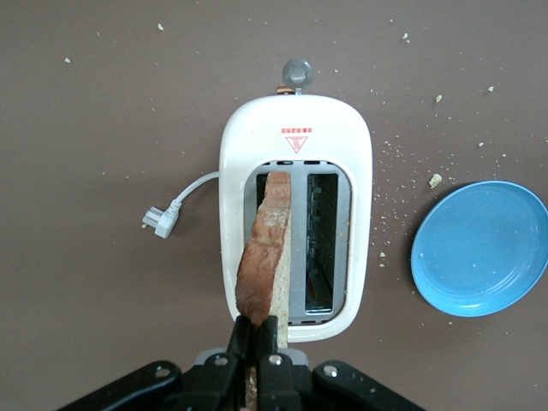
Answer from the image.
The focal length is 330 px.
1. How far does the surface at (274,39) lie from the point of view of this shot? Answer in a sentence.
The distance between the lens and the surface at (274,39) is 0.384m.
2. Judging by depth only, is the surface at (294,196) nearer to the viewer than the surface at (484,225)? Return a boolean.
True
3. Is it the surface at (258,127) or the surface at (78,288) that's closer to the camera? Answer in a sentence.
Between the surface at (258,127) and the surface at (78,288), the lens is nearest to the surface at (258,127).
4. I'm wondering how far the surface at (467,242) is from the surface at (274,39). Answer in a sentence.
The 3D distance between the surface at (274,39) and the surface at (467,242) comes to 0.372m.
